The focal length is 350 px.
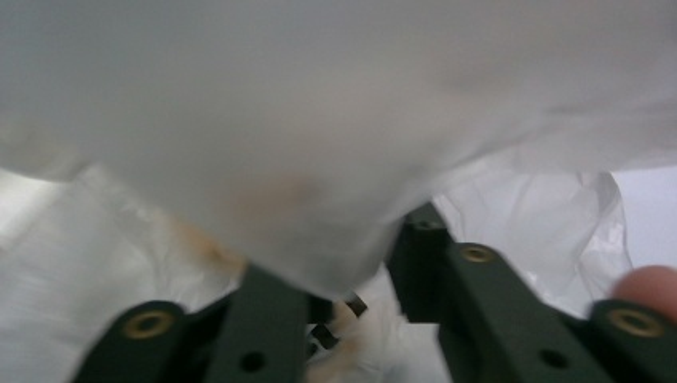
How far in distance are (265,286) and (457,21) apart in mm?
90

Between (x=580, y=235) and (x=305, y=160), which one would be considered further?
(x=580, y=235)

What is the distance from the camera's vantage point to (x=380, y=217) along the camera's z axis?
87mm

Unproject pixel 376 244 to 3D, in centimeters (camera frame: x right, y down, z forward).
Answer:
(0.9, 1.3, 8.6)

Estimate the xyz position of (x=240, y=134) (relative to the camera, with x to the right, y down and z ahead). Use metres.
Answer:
(-0.029, -0.017, 0.104)

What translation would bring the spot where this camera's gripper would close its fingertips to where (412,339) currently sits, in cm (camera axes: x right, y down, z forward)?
(3.0, 7.0, 6.7)

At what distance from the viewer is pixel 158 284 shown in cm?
18.4

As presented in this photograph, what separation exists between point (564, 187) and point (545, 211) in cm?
2.9

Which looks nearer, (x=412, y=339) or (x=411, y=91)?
(x=411, y=91)

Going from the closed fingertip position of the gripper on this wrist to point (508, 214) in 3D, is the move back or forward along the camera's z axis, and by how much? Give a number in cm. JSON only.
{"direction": "forward", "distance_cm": 12.2}

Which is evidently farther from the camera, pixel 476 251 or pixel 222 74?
pixel 222 74

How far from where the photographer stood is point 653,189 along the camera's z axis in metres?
0.249

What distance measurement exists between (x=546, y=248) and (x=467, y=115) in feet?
0.500

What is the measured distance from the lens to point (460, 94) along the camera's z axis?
4.13 inches

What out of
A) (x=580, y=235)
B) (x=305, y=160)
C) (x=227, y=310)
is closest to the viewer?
(x=227, y=310)

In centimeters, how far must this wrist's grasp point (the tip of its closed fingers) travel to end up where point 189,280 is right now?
12.1

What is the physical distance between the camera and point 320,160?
99mm

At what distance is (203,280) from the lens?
0.184 metres

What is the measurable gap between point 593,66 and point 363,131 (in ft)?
0.255

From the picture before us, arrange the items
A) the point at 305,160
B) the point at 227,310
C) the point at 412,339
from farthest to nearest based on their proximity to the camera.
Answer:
1. the point at 412,339
2. the point at 305,160
3. the point at 227,310

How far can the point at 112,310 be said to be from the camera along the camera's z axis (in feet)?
0.590

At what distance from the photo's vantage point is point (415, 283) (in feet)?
0.254

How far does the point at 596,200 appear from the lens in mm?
242

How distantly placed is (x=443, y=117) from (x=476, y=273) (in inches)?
2.12

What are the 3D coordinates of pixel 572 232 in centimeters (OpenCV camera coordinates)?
(14.8, 2.6, 21.8)

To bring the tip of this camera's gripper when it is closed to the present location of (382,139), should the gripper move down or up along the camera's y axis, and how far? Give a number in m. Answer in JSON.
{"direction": "up", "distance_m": 0.021}

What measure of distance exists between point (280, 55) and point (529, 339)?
94mm
